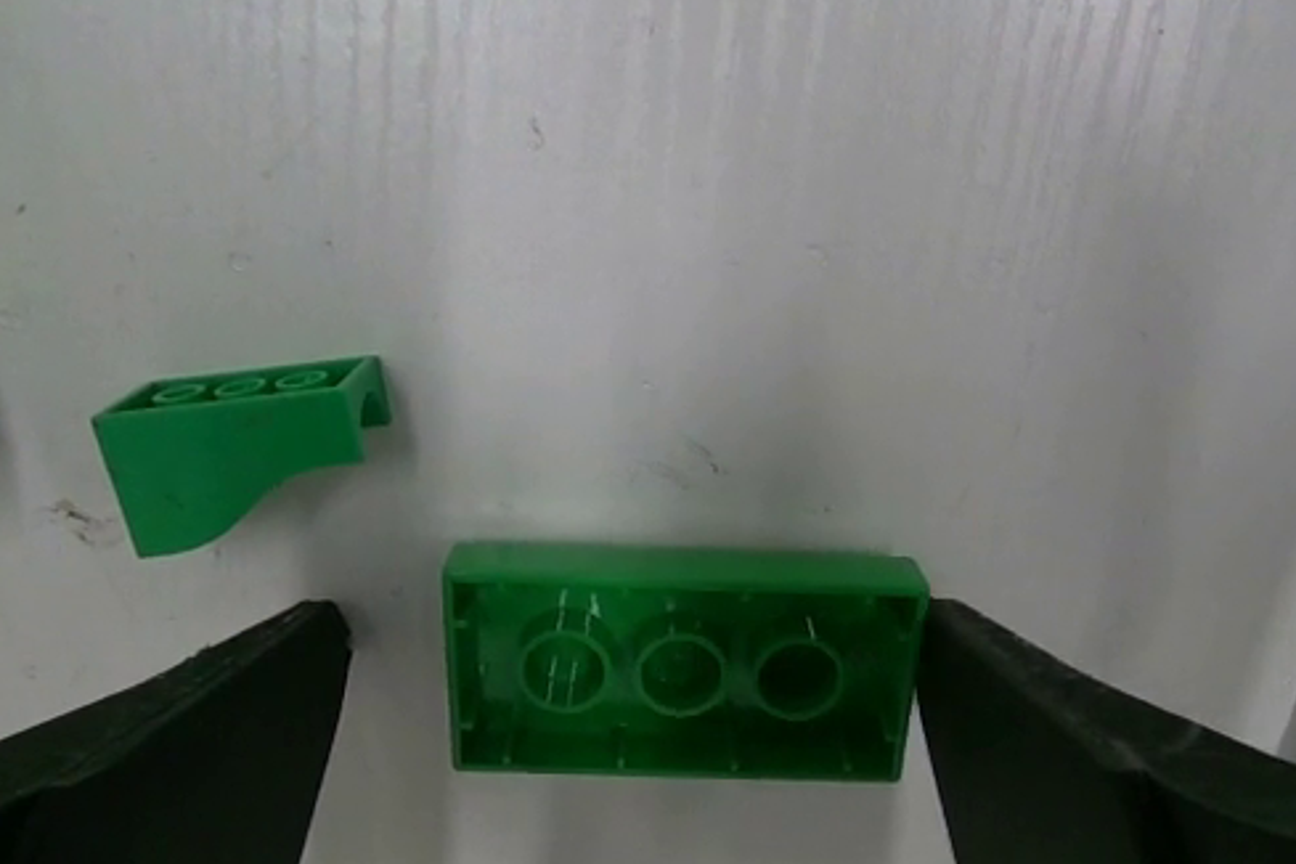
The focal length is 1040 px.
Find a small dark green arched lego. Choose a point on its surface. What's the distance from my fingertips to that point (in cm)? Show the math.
Where the fingertips would meet: at (621, 621), depth ≈ 14.9 cm
Small dark green arched lego: at (231, 443), depth ≈ 12.4 cm
Ahead = object depth − fingertip depth = 12.4 − 14.9 = -2.5 cm
Right of the fingertips ≈ -4.6 cm
Down from the fingertips ≈ -2.4 cm
Straight-line distance = √(ahead² + right² + down²) = √((-2.5)² + (-4.6)² + (-2.4)²) = 5.8 cm
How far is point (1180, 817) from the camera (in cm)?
7.3
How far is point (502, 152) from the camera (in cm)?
12.5
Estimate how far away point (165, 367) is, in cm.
13.6
